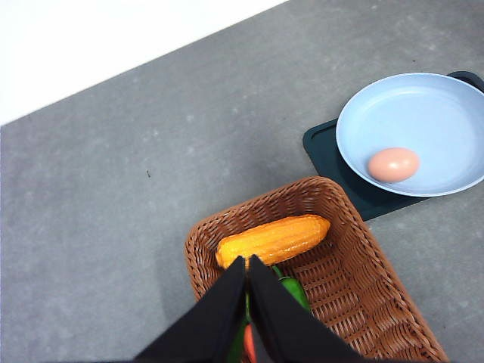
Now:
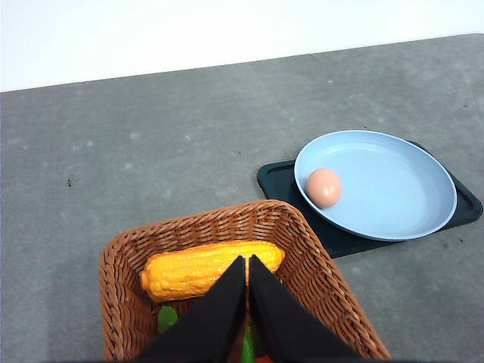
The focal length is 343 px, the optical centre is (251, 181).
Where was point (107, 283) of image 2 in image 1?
[192, 268]
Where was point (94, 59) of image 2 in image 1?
[140, 44]
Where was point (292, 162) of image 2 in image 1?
[334, 122]
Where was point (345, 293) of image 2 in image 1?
[380, 260]
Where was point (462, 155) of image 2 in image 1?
out of view
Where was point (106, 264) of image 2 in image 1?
[188, 252]
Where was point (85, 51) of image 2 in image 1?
[130, 40]
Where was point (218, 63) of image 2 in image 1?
[254, 12]
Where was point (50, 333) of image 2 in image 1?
[162, 299]
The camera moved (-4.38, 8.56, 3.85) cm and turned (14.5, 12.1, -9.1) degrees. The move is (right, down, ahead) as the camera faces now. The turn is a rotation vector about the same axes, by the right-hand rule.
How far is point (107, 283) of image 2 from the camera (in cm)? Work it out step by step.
In image 1: (192, 268)
Lens distortion: small
With the camera's turn undone = (192, 268) rotated by (-14.5, -12.1, 9.1) degrees = (79, 360)
Shift in y = 360 − 283 = 77 px
Pixels from centre = 360 − 181 = 179 px
Depth = (focal length × move down − pixels from centre × move ahead) ÷ shift = (343 × 8.56 − 179 × 3.85) ÷ 77 = (2936.08 − 689.15) ÷ 77 = 2246.93 ÷ 77 = 29.2 cm
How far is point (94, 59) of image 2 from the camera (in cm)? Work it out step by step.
In image 1: (140, 44)
Lens distortion: small
With the camera's turn undone = (140, 44) rotated by (-14.5, -12.1, 9.1) degrees = (82, 108)
Shift in y = 108 − 59 = 49 px
Pixels from centre = 108 − 181 = -73 px
Depth = (focal length × move down − pixels from centre × move ahead) ÷ shift = (343 × 8.56 − (-73) × 3.85) ÷ 49 = (2936.08 − (-281.05)) ÷ 49 = 3217.13 ÷ 49 = 65.7 cm
